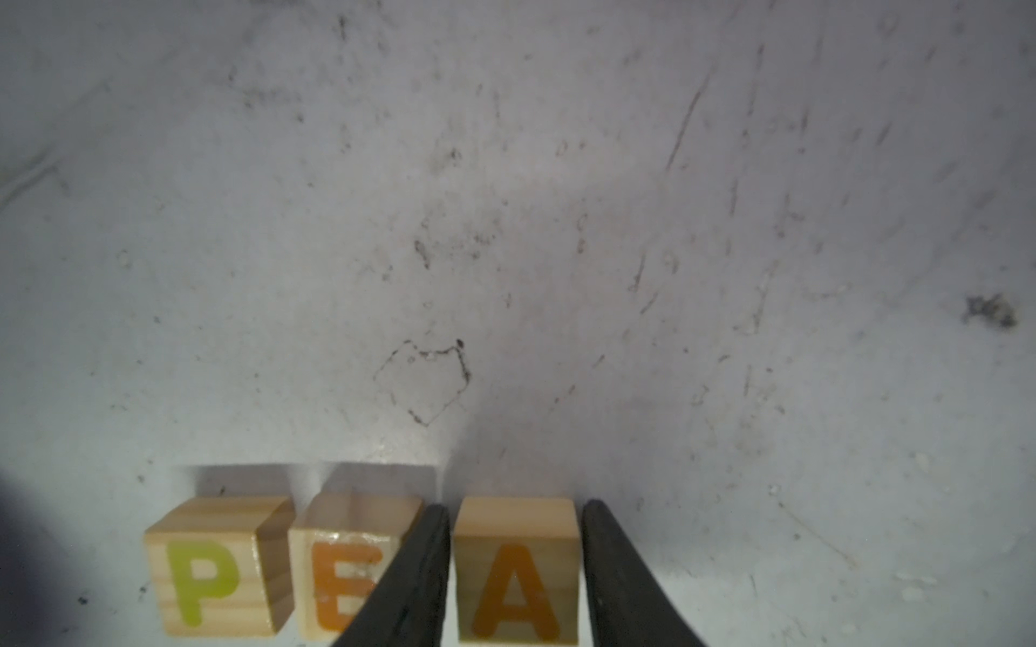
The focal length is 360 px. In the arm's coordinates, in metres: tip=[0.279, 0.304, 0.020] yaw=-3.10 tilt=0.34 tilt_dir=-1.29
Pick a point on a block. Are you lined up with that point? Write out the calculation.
Block: at (516, 569)
Spot straight below the gripper: (513, 524)
Error right in the image ≈ 0.002 m
Error up in the image ≈ -0.003 m
Image right, in the arm's axes = (cos(yaw), sin(yaw)) = (cos(-3.10), sin(-3.10)) = (-0.999, -0.042)
Image up, in the arm's axes = (-sin(yaw), cos(yaw)) = (0.042, -0.999)
Move = error right · image right + error up · image up = 0.002 · (-0.999, -0.042) + (-0.003) · (0.042, -0.999) = (-0.002, 0.003) m
Target = tip + move = (0.279, 0.304) + (-0.002, 0.003) = (0.277, 0.307) m
Distance to move = √((-0.002)² + 0.003²) = 0.004 m
Lined up (within 0.02 m)? 0.004 < 0.02, so yes
